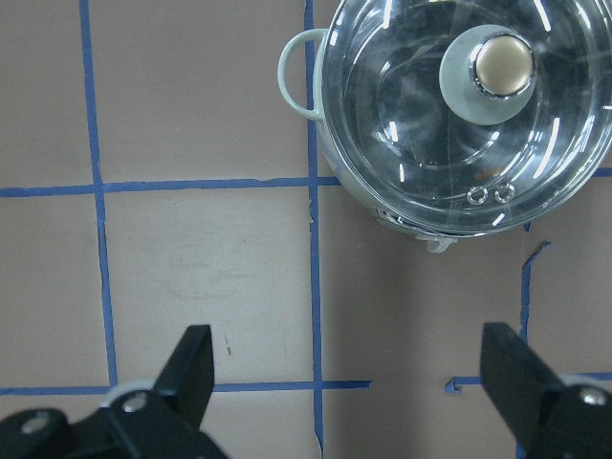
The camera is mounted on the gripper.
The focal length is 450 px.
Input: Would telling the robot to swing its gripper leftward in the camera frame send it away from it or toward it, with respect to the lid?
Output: away from it
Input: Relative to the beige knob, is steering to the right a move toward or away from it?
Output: toward
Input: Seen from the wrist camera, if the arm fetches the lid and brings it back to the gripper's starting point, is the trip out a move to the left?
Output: no
